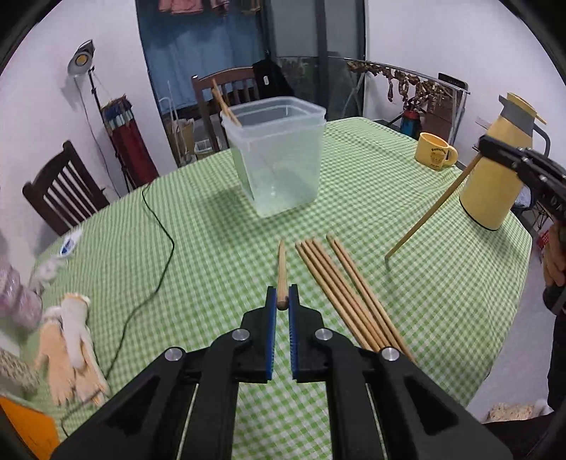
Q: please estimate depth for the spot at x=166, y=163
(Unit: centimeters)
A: approximately 168.7 centimeters
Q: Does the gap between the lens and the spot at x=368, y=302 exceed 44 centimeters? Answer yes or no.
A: no
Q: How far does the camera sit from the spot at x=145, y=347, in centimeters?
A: approximately 24.4 centimeters
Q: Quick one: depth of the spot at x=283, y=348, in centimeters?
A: approximately 24.5 centimeters
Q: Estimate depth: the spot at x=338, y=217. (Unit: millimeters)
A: approximately 382 millimeters
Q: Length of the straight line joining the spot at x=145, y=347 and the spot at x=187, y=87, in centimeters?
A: approximately 313.2 centimeters
